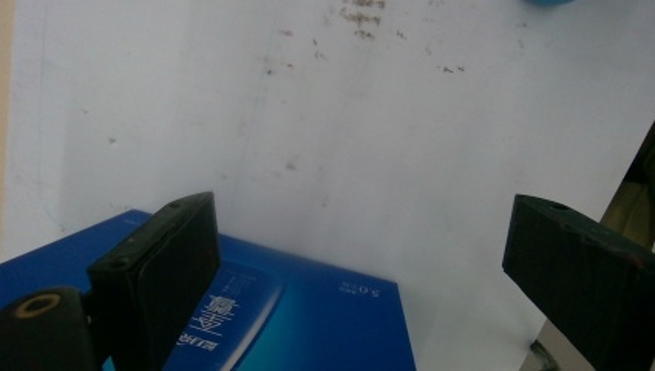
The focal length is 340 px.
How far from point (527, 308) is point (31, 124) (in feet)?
1.52

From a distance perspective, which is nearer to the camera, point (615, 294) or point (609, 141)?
point (615, 294)

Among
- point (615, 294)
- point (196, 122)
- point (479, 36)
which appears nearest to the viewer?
point (615, 294)

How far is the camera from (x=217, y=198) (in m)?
0.29

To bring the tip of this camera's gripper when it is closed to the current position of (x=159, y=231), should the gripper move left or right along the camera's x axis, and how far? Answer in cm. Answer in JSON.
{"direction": "left", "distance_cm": 4.5}

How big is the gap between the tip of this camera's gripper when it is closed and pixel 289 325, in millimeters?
126

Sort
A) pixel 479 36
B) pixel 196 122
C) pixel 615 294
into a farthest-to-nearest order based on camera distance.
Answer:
1. pixel 196 122
2. pixel 479 36
3. pixel 615 294

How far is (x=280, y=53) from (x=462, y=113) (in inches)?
5.88

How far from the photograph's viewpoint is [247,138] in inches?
10.89

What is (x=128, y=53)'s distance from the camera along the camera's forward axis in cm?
26.8

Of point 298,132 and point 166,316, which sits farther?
point 298,132

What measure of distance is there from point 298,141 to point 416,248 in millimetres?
135

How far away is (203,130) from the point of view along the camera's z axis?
278 mm

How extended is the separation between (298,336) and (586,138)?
0.26 meters

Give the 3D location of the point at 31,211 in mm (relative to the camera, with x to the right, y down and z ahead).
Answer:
(-274, 23, 307)

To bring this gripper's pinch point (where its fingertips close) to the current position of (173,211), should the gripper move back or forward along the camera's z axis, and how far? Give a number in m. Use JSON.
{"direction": "back", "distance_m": 0.031}

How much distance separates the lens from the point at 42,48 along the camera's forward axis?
27.1cm

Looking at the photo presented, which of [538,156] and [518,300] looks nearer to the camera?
[538,156]

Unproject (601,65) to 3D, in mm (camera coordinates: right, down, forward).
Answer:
(204, -89, 247)

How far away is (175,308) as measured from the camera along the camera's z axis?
0.238 ft

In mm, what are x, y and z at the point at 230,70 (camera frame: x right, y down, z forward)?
(-77, -92, 265)

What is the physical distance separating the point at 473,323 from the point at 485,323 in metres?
0.01

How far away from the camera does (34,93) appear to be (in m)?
0.28

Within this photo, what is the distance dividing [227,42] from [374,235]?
0.20 m

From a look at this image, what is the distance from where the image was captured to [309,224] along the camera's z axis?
290mm

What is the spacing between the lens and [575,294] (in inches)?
2.75

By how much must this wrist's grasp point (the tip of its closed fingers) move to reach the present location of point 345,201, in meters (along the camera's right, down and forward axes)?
(0.005, 0.006, 0.170)
